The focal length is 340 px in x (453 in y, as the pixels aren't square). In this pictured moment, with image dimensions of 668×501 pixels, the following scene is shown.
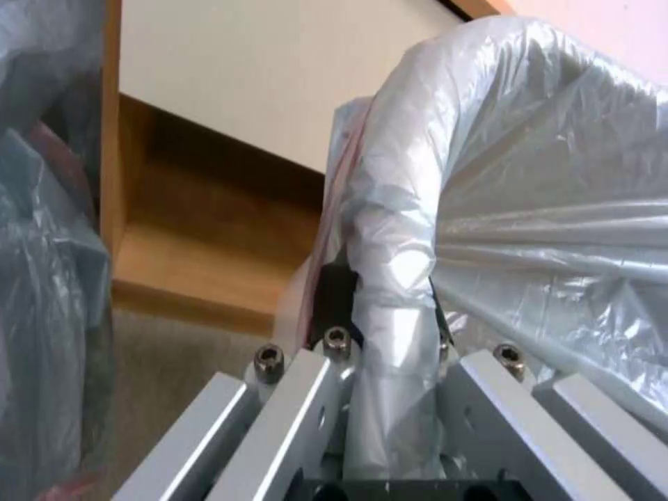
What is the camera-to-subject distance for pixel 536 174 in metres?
0.165

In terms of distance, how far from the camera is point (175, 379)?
44.5 cm

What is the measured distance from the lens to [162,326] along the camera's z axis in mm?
465

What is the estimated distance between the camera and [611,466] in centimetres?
6.7

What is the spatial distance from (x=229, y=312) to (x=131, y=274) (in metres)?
0.125

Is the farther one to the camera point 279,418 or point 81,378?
point 81,378

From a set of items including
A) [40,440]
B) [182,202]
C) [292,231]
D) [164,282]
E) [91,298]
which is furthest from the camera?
[292,231]

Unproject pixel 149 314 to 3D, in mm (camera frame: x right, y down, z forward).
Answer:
(-244, 62, 456)

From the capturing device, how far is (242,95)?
0.275 m

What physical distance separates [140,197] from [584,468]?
52.3 cm

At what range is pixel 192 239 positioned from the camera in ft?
1.573

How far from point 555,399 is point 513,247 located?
12.1 centimetres

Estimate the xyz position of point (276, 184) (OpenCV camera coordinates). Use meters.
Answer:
(-0.102, -0.094, 0.624)

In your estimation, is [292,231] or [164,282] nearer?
[164,282]

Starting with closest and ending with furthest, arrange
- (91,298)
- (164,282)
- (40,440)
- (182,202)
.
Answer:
(40,440) < (91,298) < (164,282) < (182,202)

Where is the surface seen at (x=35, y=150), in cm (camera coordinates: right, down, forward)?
(-28.7, -7.4, 32.8)

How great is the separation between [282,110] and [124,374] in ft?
1.055

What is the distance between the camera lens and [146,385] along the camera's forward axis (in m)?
0.426

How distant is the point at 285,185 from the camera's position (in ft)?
2.083

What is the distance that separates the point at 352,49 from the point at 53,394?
347mm

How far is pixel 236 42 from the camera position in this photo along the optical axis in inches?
9.87

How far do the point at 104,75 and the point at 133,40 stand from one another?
0.047m

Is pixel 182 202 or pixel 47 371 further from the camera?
pixel 182 202
